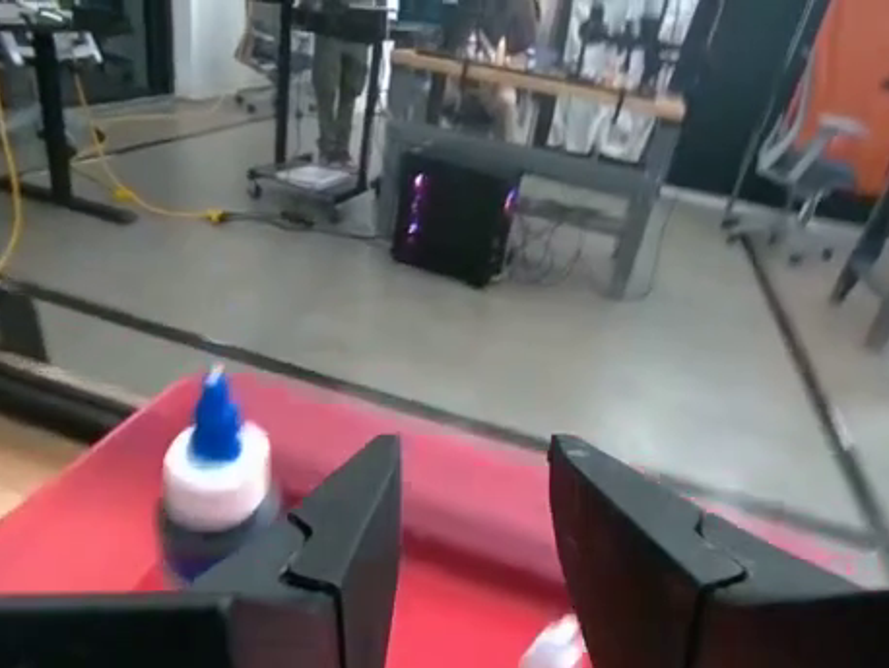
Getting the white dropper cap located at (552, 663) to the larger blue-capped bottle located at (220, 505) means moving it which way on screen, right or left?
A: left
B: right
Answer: A
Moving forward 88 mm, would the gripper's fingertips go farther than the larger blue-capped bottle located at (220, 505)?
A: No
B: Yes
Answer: B
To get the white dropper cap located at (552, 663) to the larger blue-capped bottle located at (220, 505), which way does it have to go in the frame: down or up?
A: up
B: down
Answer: A
